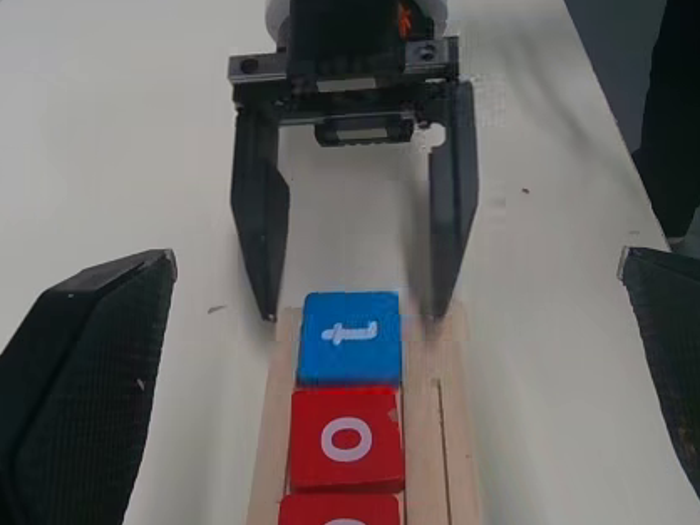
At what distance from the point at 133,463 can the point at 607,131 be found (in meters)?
0.264

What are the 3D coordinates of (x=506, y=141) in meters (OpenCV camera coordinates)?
(0.071, -0.055, 0.294)

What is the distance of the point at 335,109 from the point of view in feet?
0.721

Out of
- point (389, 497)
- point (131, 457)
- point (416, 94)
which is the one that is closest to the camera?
point (131, 457)

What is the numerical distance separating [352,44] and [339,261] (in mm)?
86

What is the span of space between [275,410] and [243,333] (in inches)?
1.63

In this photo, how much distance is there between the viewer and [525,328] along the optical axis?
0.222 m

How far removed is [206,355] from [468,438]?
9.2cm

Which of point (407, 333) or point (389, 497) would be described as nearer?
point (389, 497)

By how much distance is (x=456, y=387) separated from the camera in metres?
0.203

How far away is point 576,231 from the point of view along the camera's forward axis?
0.823 feet

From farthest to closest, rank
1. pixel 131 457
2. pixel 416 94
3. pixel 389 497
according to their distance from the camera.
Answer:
pixel 416 94 > pixel 389 497 > pixel 131 457

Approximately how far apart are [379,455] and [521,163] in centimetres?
15.5

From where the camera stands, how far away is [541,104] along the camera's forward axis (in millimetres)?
311

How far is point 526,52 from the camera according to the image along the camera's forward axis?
34.4cm

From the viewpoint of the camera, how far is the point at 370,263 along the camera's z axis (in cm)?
24.8

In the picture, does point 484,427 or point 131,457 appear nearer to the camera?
point 131,457

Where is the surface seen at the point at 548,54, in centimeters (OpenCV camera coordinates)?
(10.5, -11.0, 34.0)

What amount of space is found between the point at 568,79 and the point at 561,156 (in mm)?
62

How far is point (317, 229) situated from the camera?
26.3 centimetres

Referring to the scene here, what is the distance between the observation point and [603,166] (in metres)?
0.276

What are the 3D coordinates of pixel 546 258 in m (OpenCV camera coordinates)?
(0.072, -0.002, 0.242)
